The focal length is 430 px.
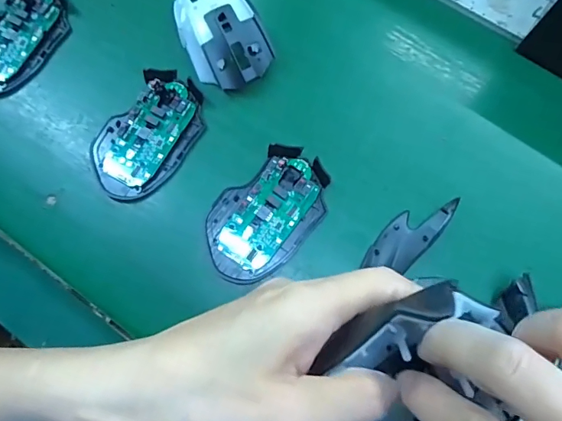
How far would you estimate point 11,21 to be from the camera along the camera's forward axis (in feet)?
1.247

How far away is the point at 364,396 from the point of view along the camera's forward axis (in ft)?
0.488

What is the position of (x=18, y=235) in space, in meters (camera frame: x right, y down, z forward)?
(-0.217, 0.021, 0.349)

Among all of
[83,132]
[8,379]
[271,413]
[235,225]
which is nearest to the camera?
[271,413]

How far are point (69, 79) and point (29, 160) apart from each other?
8.1cm

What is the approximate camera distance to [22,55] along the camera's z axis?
37.7 cm

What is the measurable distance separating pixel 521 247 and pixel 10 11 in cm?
48.2

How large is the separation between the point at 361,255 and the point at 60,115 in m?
0.285

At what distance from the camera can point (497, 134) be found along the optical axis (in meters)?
0.359

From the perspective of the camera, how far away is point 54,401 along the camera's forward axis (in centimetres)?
15.7

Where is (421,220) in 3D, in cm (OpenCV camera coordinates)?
(11.1, 0.8, 34.2)

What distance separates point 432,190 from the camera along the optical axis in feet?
1.142

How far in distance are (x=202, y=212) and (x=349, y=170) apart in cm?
12.6

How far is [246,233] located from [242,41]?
0.161 meters

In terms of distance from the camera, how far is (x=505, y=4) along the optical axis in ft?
1.310

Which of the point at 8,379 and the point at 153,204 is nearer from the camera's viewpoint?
the point at 8,379

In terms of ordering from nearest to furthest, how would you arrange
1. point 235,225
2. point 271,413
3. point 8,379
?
1. point 271,413
2. point 8,379
3. point 235,225

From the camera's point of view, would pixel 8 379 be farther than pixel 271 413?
Yes

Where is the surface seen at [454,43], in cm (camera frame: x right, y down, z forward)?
(15.6, -15.0, 39.0)

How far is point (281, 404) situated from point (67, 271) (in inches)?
10.40

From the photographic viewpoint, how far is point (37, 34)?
383 mm

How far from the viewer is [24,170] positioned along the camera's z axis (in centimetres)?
36.4
